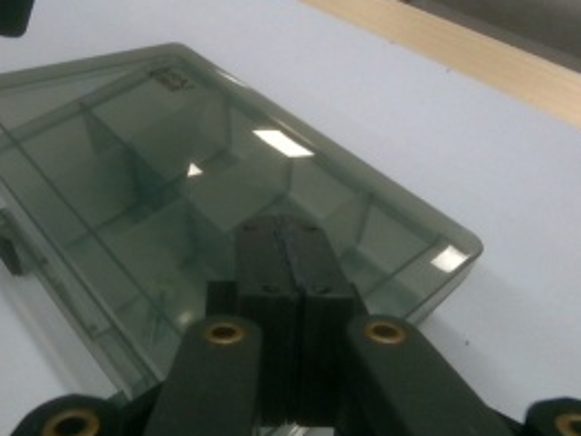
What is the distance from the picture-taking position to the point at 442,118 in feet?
1.040

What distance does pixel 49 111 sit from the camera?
244 mm

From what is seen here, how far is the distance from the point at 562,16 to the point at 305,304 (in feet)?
6.881

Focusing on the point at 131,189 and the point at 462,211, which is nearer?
the point at 131,189

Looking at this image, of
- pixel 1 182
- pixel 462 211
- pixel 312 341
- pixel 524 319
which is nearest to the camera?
pixel 312 341

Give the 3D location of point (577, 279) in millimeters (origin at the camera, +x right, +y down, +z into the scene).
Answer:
(135, 29, 244)

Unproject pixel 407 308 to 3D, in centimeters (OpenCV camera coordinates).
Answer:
(4.1, 3.3, 17.9)

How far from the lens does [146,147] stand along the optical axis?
237 millimetres

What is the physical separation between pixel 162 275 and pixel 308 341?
0.139m

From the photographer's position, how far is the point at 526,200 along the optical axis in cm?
27.6

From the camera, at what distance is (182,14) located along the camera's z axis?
1.269ft

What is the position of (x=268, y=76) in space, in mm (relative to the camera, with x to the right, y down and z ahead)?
(-16, -98, 336)

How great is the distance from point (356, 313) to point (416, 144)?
23.5cm

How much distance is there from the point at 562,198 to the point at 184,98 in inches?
8.33

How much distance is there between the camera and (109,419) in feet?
0.178

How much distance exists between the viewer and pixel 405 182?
27.7 centimetres

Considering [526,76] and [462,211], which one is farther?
[526,76]

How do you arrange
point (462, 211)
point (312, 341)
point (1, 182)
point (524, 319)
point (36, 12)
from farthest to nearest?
point (36, 12)
point (462, 211)
point (524, 319)
point (1, 182)
point (312, 341)

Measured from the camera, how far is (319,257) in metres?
0.093

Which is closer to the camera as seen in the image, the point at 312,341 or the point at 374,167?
the point at 312,341

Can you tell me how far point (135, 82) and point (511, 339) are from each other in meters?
0.226

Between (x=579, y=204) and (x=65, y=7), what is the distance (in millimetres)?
397

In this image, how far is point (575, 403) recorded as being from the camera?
63 millimetres
